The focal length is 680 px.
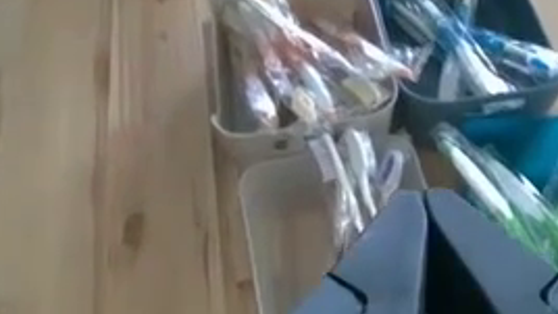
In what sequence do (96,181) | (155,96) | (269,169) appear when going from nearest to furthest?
(269,169) < (96,181) < (155,96)

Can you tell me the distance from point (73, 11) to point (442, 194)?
657 millimetres

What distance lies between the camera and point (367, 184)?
0.455 meters

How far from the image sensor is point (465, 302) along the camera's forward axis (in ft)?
0.252

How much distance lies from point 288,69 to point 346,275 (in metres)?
0.454

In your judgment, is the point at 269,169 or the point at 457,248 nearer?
the point at 457,248

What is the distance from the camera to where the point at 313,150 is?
47.2 cm

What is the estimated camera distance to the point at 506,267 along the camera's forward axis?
7.4cm

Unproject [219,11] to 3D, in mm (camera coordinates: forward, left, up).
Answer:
(603, 51, 130)

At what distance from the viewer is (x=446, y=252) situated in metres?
0.083

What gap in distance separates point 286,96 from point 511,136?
6.67 inches

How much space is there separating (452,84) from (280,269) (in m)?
0.200

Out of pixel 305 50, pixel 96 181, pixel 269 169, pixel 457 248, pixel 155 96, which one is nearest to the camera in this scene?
pixel 457 248

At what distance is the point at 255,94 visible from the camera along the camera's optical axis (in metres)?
0.515

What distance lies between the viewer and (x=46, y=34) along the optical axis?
0.685 metres

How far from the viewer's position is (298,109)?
1.610 feet

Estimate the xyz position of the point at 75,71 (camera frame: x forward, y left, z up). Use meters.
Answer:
(0.650, 0.185, 0.081)

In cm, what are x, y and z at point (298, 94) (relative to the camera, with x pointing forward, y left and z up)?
(49.6, -1.6, 4.6)

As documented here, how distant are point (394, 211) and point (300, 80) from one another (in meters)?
0.418

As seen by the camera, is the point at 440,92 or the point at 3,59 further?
the point at 3,59

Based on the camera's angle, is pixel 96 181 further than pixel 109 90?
No

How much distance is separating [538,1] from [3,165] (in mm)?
510

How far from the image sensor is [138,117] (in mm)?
608
